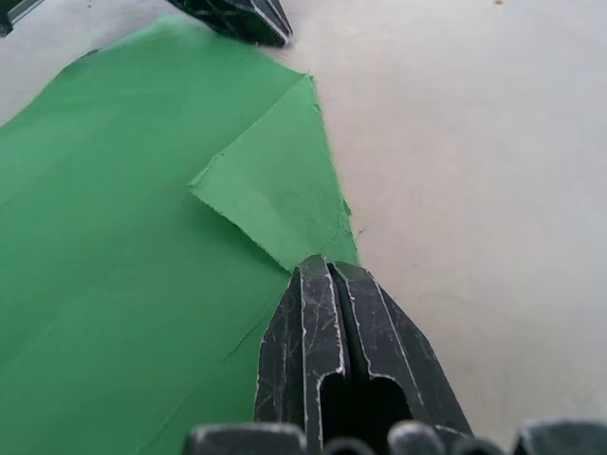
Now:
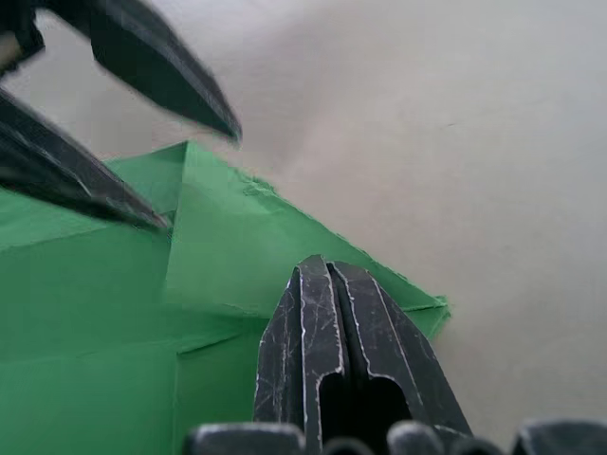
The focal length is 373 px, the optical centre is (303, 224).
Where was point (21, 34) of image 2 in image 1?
out of view
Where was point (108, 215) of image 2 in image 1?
moved
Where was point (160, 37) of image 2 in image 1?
out of view
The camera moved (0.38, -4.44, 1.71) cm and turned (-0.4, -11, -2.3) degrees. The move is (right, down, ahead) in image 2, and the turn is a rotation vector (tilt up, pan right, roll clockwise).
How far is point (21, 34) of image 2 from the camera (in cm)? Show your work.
Same point in image 1: out of view, so can't triangulate
Depth: about 10.9 cm
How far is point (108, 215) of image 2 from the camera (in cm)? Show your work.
Same point in image 1: it moved, so can't triangulate
Depth: about 9.9 cm
